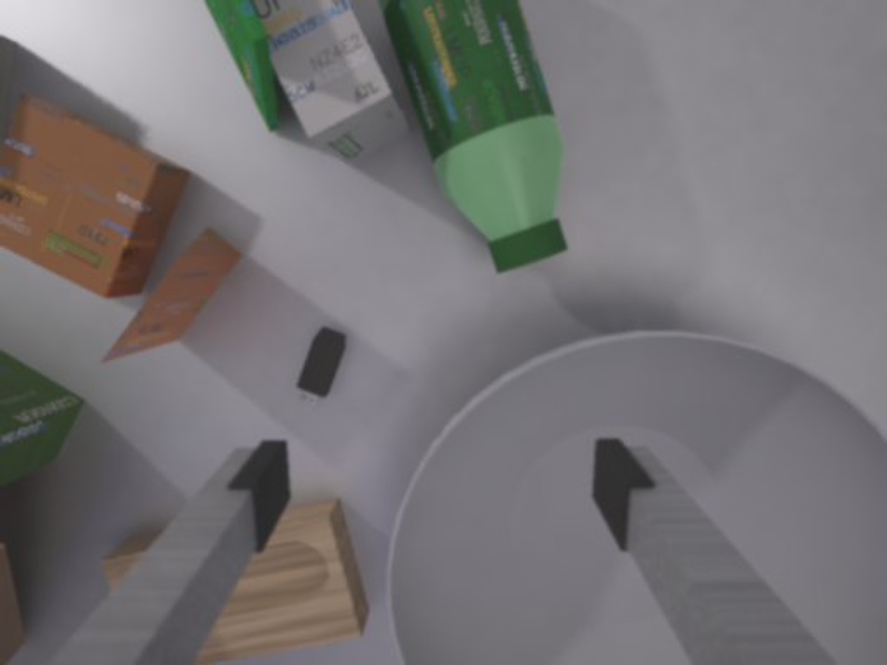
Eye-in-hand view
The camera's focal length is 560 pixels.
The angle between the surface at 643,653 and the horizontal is 27°.
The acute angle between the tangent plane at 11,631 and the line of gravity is 0°.
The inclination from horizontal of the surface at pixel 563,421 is 27°.
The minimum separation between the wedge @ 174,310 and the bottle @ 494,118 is 97 millimetres.
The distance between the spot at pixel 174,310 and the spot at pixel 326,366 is 68 millimetres.
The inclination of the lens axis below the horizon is 81°.
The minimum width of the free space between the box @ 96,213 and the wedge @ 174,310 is 6 millimetres.
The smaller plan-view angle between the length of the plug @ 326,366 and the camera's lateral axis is 69°.
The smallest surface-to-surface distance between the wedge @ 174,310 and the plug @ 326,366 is 50 millimetres.
